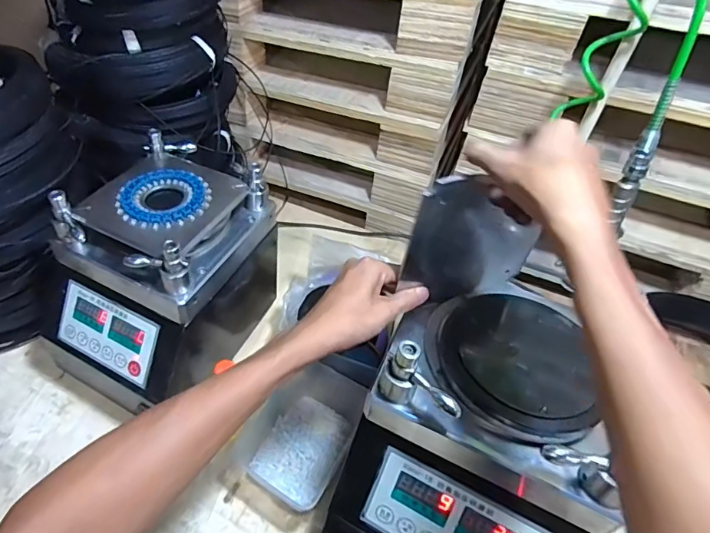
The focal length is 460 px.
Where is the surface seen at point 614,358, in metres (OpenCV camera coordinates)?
(0.138, 0.048, 0.281)

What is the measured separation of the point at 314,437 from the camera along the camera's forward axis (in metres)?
0.653

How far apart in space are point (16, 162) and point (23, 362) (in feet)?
1.051

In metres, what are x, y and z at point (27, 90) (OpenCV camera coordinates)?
(-0.446, -0.239, 0.548)

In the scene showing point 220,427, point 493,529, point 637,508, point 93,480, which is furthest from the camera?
point 493,529

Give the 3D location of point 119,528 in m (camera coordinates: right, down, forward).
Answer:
(-0.162, 0.178, 0.310)

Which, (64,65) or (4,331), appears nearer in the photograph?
(4,331)

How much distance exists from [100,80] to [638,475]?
0.809 meters

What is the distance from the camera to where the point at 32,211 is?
56.7cm

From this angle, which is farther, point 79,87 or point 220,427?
point 79,87

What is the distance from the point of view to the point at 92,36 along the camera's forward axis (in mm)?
677

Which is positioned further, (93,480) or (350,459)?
(350,459)

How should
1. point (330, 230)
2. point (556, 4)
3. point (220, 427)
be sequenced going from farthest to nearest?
point (330, 230), point (556, 4), point (220, 427)

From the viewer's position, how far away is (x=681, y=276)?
39.36 inches

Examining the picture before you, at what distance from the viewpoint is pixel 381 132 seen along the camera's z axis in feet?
3.139

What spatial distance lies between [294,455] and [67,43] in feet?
2.458

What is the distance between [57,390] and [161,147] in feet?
1.289

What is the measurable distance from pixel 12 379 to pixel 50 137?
0.368m

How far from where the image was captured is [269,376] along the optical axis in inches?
15.40

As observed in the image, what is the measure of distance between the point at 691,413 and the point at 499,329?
0.277 meters

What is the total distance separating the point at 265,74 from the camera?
977 mm

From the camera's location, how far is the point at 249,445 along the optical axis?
629 millimetres

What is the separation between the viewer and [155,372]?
0.547 meters
